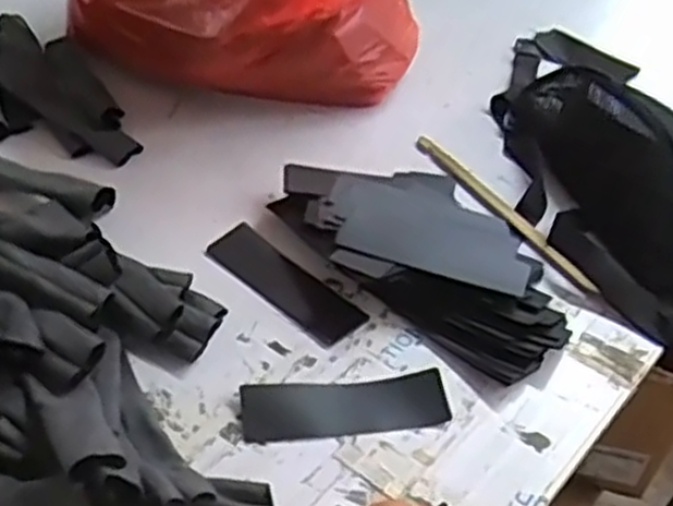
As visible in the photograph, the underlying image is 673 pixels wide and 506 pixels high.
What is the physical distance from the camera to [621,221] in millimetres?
747

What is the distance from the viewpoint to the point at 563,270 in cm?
73.1

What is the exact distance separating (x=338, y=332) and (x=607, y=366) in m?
0.21

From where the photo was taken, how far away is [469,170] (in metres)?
0.82

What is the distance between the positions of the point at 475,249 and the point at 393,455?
0.640 ft

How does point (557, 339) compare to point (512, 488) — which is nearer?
point (512, 488)

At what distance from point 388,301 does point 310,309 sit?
63mm

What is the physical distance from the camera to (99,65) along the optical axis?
866 millimetres

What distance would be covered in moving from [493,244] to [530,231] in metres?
0.07

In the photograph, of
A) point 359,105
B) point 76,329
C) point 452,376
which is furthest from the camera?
point 359,105

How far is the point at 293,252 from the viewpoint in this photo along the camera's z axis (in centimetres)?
71.9

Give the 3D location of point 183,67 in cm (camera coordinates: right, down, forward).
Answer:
(-15.1, -18.1, 82.2)

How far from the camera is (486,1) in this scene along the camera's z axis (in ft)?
4.05

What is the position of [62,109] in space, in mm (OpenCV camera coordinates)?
(-267, -139, 809)

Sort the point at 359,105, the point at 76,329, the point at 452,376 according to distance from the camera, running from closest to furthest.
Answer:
1. the point at 76,329
2. the point at 452,376
3. the point at 359,105

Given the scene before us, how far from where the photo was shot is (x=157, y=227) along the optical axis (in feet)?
2.37

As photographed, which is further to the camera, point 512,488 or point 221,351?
point 221,351

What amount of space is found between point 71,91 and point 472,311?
458mm

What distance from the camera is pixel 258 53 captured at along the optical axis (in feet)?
2.56

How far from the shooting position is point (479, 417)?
0.62 meters

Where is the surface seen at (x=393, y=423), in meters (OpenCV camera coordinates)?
(0.041, 0.124, 0.606)

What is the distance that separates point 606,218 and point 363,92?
27.7 cm

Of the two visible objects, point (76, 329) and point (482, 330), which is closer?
point (76, 329)
